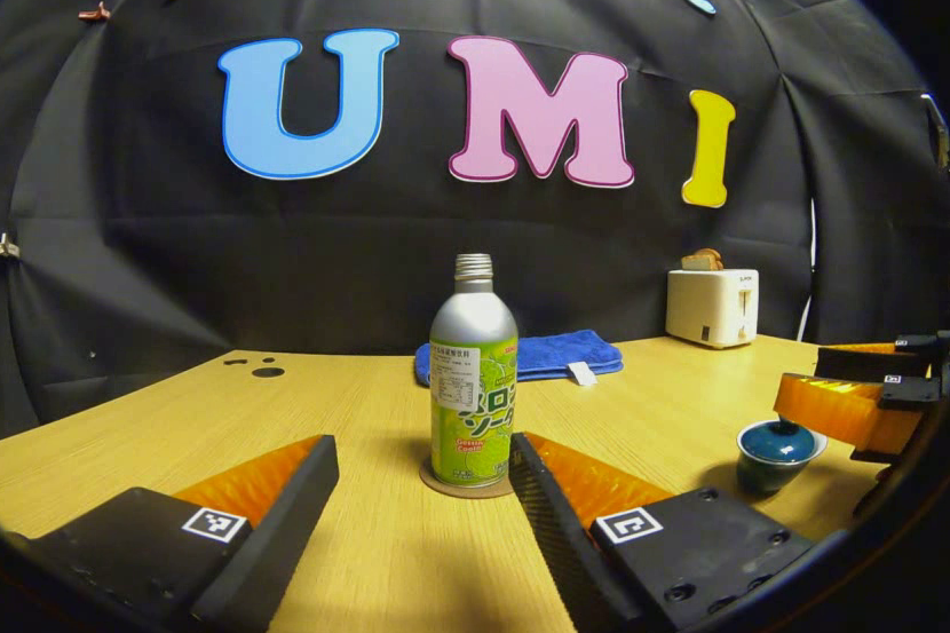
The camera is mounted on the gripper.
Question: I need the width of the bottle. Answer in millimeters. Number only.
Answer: 60

